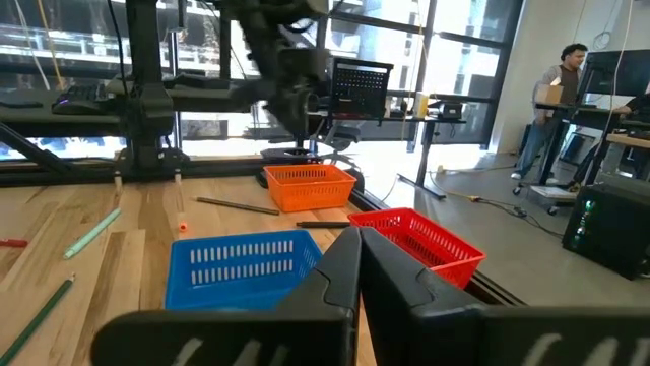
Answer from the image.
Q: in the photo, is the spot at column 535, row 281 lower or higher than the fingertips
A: The spot at column 535, row 281 is lower in the photo.
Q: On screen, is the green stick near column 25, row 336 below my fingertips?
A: Yes.
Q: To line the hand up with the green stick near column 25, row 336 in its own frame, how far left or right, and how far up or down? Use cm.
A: It's 27.4 cm to the left and 16.5 cm down in the gripper's frame.
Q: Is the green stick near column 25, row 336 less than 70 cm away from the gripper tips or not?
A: yes
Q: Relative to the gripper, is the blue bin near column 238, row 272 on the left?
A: yes
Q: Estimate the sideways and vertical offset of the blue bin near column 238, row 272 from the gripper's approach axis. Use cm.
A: To line the gripper up with the blue bin near column 238, row 272 in its own frame, it should move 11.7 cm to the left and 17.1 cm down.
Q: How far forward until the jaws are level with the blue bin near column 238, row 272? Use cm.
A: Estimated 22.0 cm.
